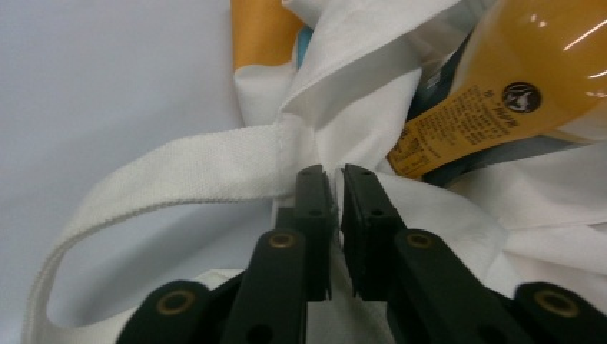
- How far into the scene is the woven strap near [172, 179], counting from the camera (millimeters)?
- Approximately 86 millimeters.
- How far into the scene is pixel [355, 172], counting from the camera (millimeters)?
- Approximately 98 millimeters.
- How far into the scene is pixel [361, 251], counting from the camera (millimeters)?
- Approximately 76 millimeters.
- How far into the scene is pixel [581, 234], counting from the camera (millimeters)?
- Approximately 157 millimeters.
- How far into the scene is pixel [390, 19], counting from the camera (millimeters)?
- Approximately 97 millimeters.
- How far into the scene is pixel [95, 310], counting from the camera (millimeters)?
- Approximately 143 millimeters.
